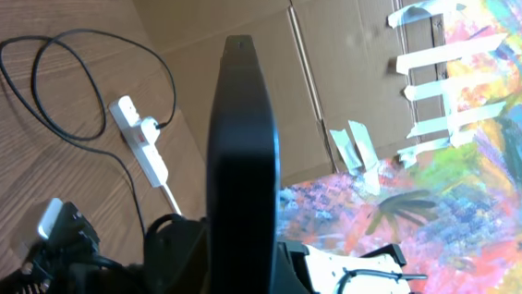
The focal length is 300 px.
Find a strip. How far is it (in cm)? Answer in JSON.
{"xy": [436, 55], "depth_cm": 93.9}
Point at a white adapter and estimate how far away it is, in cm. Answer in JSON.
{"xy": [140, 132], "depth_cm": 58.8}
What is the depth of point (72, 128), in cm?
46.6
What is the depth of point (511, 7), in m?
0.885
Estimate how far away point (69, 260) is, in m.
0.211
